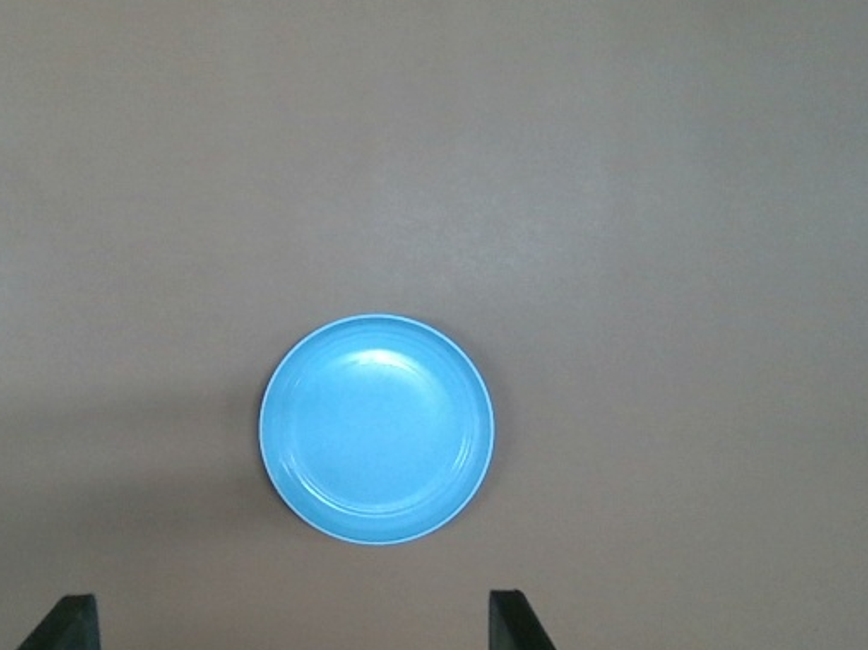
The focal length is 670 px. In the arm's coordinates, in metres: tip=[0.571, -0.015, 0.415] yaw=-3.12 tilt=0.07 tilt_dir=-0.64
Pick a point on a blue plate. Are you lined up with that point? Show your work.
Blue plate: at (375, 416)
Going straight down, the gripper lands at: (349, 395)
Gap right in the image ≈ 0.023 m
Gap up in the image ≈ -0.018 m
Image right, in the arm's axes = (cos(yaw), sin(yaw)) = (cos(-3.12), sin(-3.12)) = (-1.000, -0.022)
Image up, in the arm's axes = (-sin(yaw), cos(yaw)) = (0.022, -1.000)
Move = gap right * image right + gap up * image up = 0.023 * (-1.000, -0.022) + (-0.018) * (0.022, -1.000) = (-0.023, 0.017) m
Target = tip + move = (0.571, -0.015) + (-0.023, 0.017) = (0.548, 0.002) m
Length of the move = sqrt((-0.023)^2 + 0.017^2) = 0.029 m
Lined up (within 0.02 m)? 0.029 >= 0.02, so no
